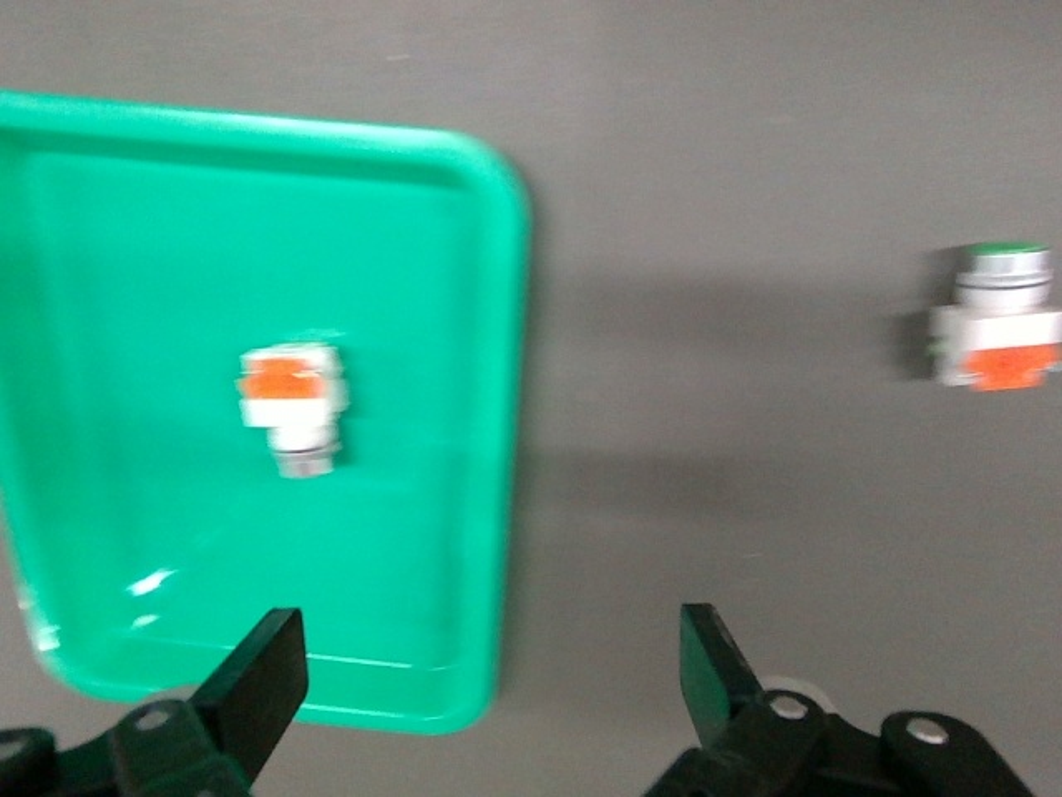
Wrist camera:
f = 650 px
To grasp the orange block, the gripper must open about 4.8 cm.
Looking through the camera, the orange block is about 30.4 cm away.
